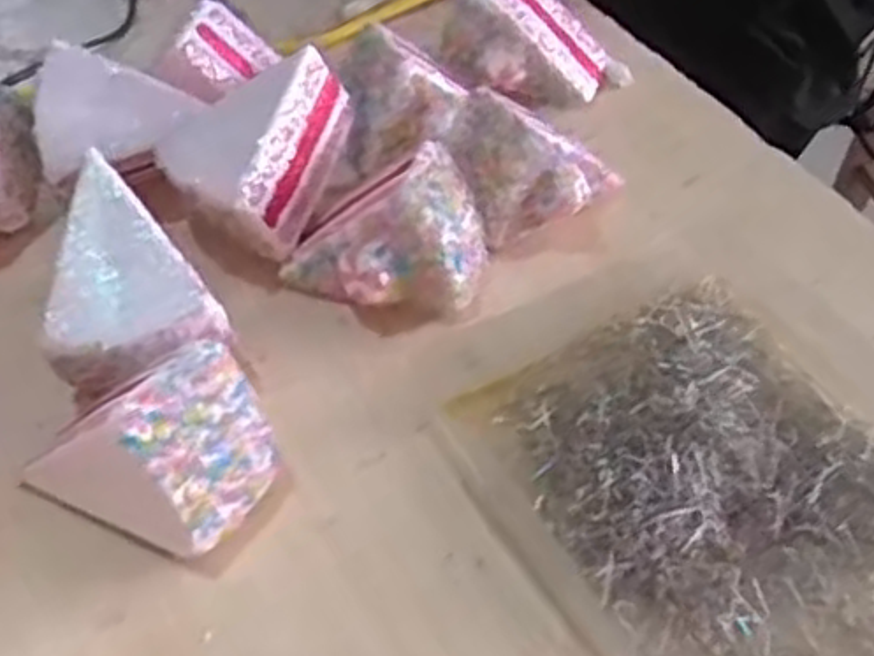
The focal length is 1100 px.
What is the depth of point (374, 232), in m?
0.46
